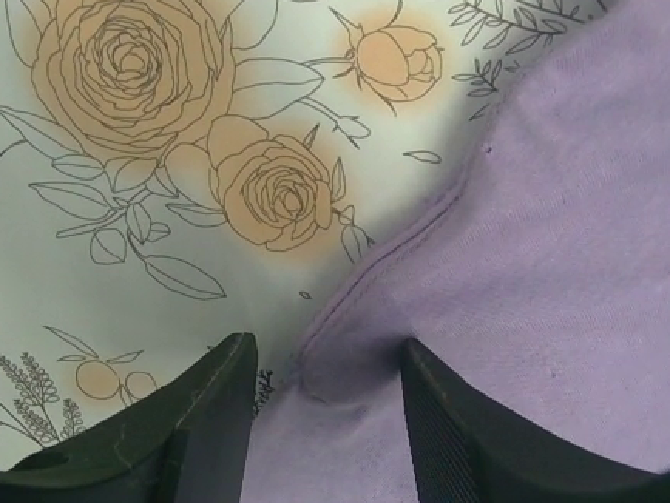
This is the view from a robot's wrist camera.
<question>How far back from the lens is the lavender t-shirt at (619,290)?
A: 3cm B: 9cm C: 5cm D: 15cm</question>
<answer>D: 15cm</answer>
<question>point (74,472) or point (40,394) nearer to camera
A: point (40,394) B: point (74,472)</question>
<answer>B: point (74,472)</answer>
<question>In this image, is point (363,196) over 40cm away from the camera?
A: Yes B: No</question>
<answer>B: No</answer>
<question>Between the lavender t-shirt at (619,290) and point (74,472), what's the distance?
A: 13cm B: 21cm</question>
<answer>A: 13cm</answer>
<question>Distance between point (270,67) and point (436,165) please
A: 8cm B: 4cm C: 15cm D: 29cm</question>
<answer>B: 4cm</answer>
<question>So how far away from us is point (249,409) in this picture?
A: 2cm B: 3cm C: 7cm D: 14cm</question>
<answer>D: 14cm</answer>
